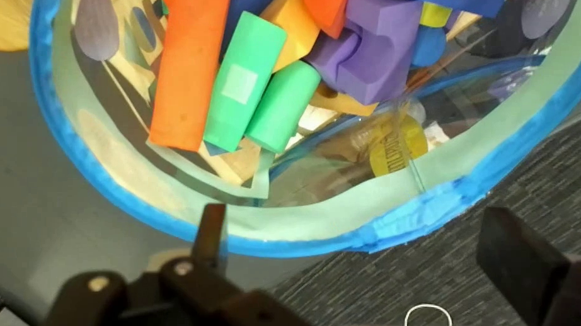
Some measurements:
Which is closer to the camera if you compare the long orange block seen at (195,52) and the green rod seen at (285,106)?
the long orange block
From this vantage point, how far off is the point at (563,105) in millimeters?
246 millimeters
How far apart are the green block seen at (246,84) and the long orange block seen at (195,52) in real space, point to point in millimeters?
54 millimeters
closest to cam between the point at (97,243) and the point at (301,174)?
the point at (301,174)
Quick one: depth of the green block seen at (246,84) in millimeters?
355 millimeters
